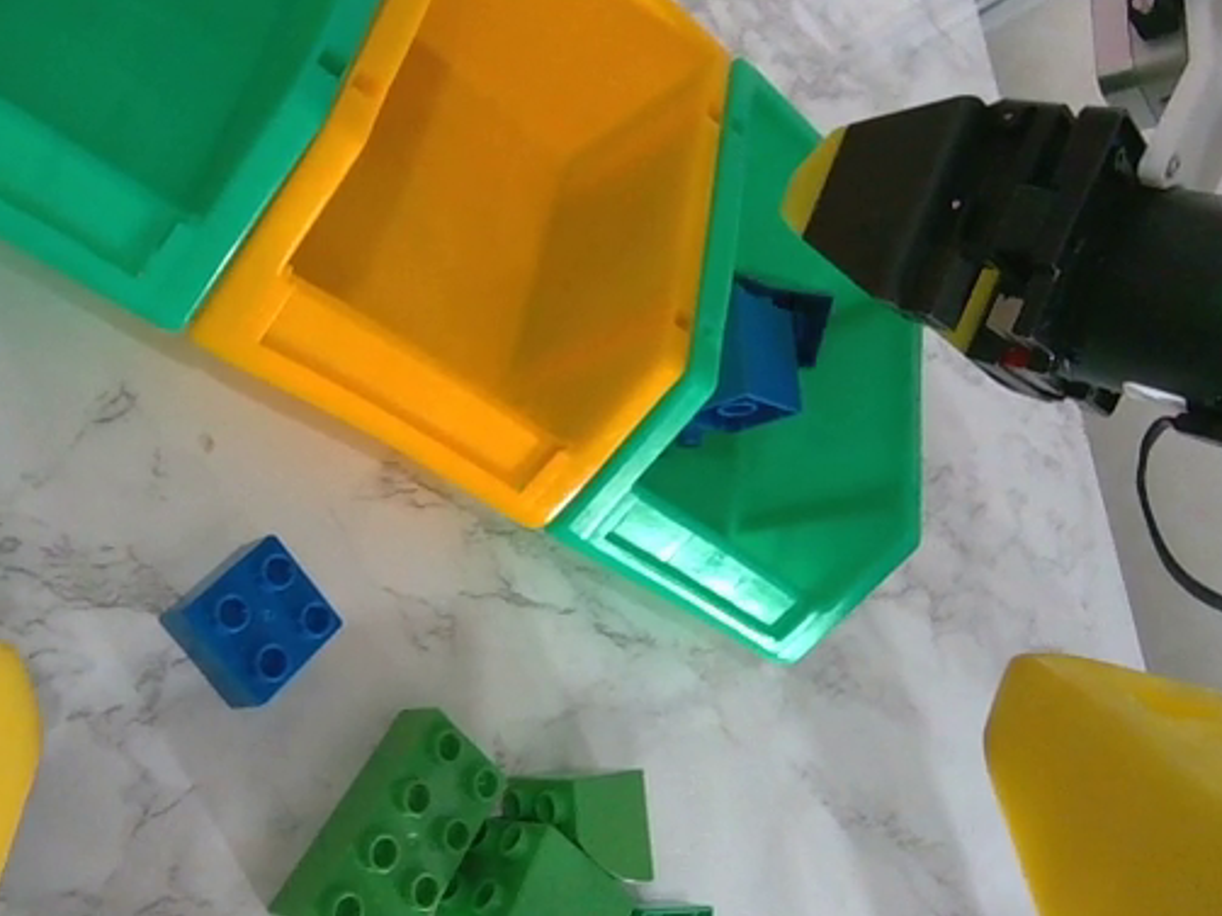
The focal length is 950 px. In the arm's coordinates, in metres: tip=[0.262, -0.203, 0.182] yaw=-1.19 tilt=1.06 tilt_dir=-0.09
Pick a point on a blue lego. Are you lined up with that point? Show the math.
Blue lego: at (253, 623)
Going straight down, the gripper lands at: (53, 736)
Error right in the picture ≈ 0.037 m
Error up in the picture ≈ 0.027 m
Picture right, in the arm's axes = (cos(yaw), sin(yaw)) = (cos(-1.19), sin(-1.19)) = (0.372, -0.928)
Picture up, in the arm's axes = (-sin(yaw), cos(yaw)) = (0.928, 0.372)
Move = error right · picture right + error up · picture up = 0.037 · (0.372, -0.928) + 0.027 · (0.928, 0.372) = (0.039, -0.024) m
Goal = tip + move = (0.262, -0.203) + (0.039, -0.024) = (0.301, -0.227) m
Distance to move = √(0.039² + (-0.024)²) = 0.046 m
Lined up (within 0.02 m)? 0.046 ≥ 0.02, so no
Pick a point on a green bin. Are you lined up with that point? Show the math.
Green bin: at (86, 30)
Going straight down, the gripper lands at: (53, 736)
Error right in the picture ≈ -0.027 m, after correcting for the viewing angle (in raw pixels, the point is right of the landing spot)
Error up in the picture ≈ 0.193 m
Picture right, in the arm's axes = (cos(yaw), sin(yaw)) = (cos(-1.19), sin(-1.19)) = (0.372, -0.928)
Picture up, in the arm's axes = (-sin(yaw), cos(yaw)) = (0.928, 0.372)
Move = error right · picture right + error up · picture up = -0.027 · (0.372, -0.928) + 0.193 · (0.928, 0.372) = (0.169, 0.097) m
Goal = tip + move = (0.262, -0.203) + (0.169, 0.097) = (0.431, -0.106) m
Distance to move = √(0.169² + 0.097²) = 0.195 m
Lined up (within 0.02 m)? 0.195 ≥ 0.02, so no
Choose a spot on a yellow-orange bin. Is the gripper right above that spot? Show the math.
Yellow-orange bin: at (465, 278)
Going straight down, the gripper lands at: (53, 736)
Error right in the picture ≈ 0.108 m
Error up in the picture ≈ 0.156 m
Picture right, in the arm's axes = (cos(yaw), sin(yaw)) = (cos(-1.19), sin(-1.19)) = (0.372, -0.928)
Picture up, in the arm's axes = (-sin(yaw), cos(yaw)) = (0.928, 0.372)
Move = error right · picture right + error up · picture up = 0.108 · (0.372, -0.928) + 0.156 · (0.928, 0.372) = (0.185, -0.042) m
Goal = tip + move = (0.262, -0.203) + (0.185, -0.042) = (0.447, -0.245) m
Distance to move = √(0.185² + (-0.042)²) = 0.190 m
Lined up (within 0.02 m)? 0.190 ≥ 0.02, so no
